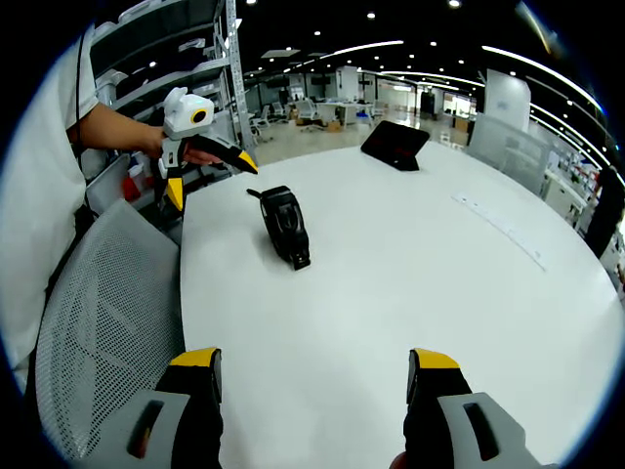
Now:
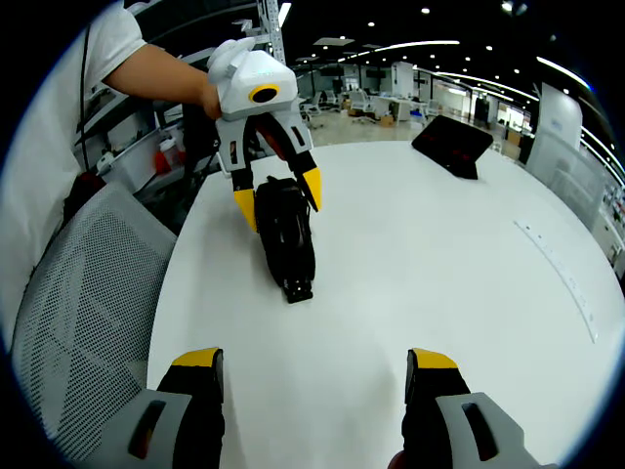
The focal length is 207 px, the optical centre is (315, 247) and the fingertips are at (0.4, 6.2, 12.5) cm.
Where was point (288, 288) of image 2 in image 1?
[295, 261]
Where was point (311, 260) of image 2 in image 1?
[305, 239]
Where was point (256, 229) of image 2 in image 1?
[264, 223]
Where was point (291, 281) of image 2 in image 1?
[294, 255]
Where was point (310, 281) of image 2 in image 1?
[308, 254]
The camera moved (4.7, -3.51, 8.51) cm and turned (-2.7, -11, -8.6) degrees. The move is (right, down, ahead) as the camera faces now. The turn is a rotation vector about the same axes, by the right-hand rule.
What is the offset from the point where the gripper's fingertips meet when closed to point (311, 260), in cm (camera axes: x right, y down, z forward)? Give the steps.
Match in image 1: (305, 239)
Lens distortion: small
Without the rotation = (305, 239) rotated by (2.7, 11, 8.6) degrees = (347, 231)
Shift in x = 347 - 311 = 36 px
Pixels from centre = 347 - 315 = 32 px
Depth = (focal length * move right - pixels from centre * move ahead) / shift = (207 * 4.7 - 32 * 8.51) / 36 = (972.9 - 272.32) / 36 = 700.58 / 36 = 19.5 cm
Right of the camera = (x - centre x) * depth / focal length = (311 - 315) * 19.5 / 207 = -0.4 cm
Down from the camera = (y - centre y) * depth / focal length = (260 - 247) * 19.5 / 207 = 1.2 cm
Offset = (right, down, depth) - fingertips = (-0.4, 1.2, 19.5) - (0.4, 6.2, 12.5) = (-0.8, -5.0, 7.0) cm
Is that point where the fingertips would close? no
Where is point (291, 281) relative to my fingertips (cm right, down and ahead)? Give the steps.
Match in image 1: (294, 255)
Lens distortion: small
Without the rotation = (294, 255) rotated by (2.7, 11, 8.6) degrees = (333, 245)
Shift in x = 333 - 291 = 42 px
Pixels from centre = 333 - 315 = 18 px
Depth = (focal length * move right - pixels from centre * move ahead) / shift = (207 * 4.7 - 18 * 8.51) / 42 = (972.9 - 153.18) / 42 = 819.72 / 42 = 19.5 cm
Right of the camera = (x - centre x) * depth / focal length = (291 - 315) * 19.5 / 207 = -2.3 cm
Down from the camera = (y - centre y) * depth / focal length = (281 - 247) * 19.5 / 207 = 3.2 cm
Offset = (right, down, depth) - fingertips = (-2.3, 3.2, 19.5) - (0.4, 6.2, 12.5) = (-2.7, -3.0, 7.0) cm
Is that point where the fingertips would close? no
